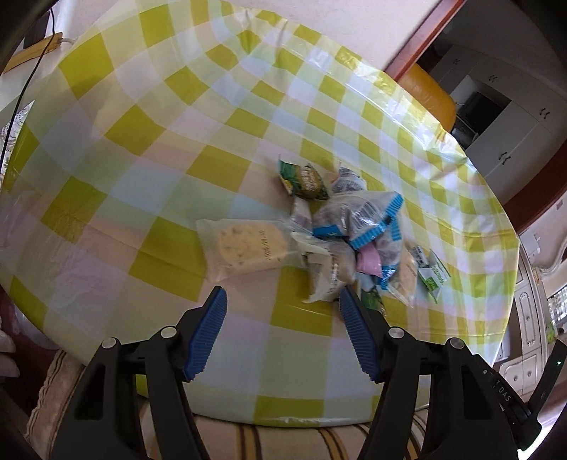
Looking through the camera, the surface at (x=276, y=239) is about 0.170 m away.
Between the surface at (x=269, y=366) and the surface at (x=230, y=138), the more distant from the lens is the surface at (x=230, y=138).
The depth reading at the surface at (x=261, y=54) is 0.332 m.
